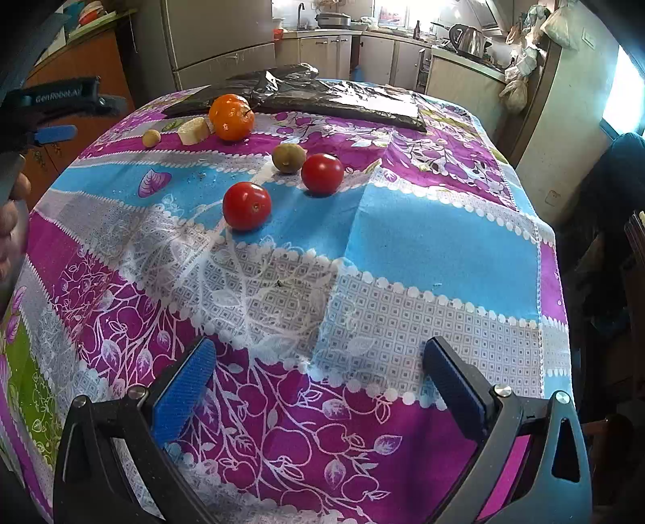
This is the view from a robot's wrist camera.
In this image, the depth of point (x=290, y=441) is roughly 8.9 centimeters.
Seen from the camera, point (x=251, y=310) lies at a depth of 12.5 centimeters.
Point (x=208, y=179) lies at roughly 18.8 centimeters from the camera.
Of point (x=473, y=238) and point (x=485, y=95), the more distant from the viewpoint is point (x=485, y=95).
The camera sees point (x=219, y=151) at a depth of 21.6 centimeters.
